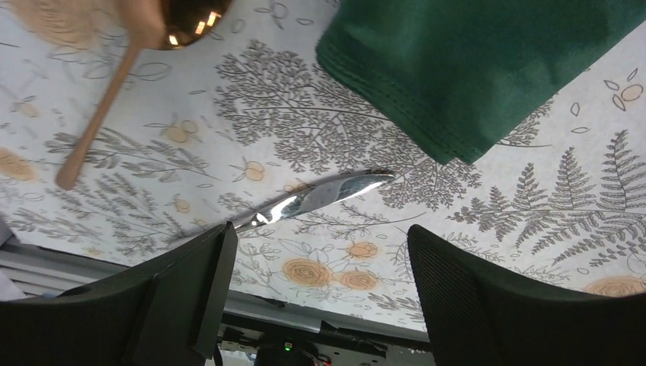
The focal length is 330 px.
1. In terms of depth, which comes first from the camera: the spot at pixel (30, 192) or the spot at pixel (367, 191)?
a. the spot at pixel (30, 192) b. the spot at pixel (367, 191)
b
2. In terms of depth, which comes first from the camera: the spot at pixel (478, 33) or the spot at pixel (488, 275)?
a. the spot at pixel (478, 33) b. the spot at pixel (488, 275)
b
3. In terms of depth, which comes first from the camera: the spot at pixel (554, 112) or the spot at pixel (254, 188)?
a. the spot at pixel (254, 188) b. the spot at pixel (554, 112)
b
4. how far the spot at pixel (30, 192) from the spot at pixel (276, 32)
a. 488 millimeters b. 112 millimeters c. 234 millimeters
c
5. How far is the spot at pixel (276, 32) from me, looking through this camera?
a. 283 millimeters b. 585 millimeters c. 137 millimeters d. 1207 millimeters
c
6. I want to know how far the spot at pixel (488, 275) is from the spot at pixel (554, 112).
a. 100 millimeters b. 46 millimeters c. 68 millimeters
a
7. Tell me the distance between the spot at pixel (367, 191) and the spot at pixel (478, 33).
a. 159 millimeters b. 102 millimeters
b
